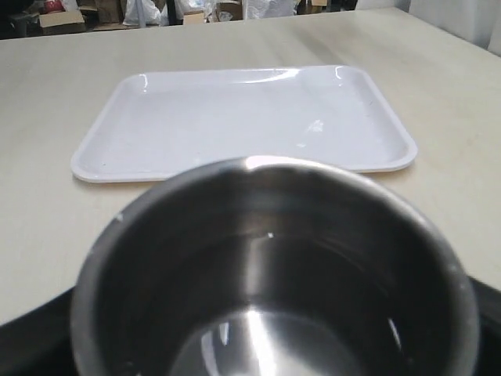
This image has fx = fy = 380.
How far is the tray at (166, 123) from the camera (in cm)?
32.6
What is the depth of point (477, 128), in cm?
34.1
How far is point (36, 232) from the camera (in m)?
0.24
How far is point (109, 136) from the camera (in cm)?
33.6
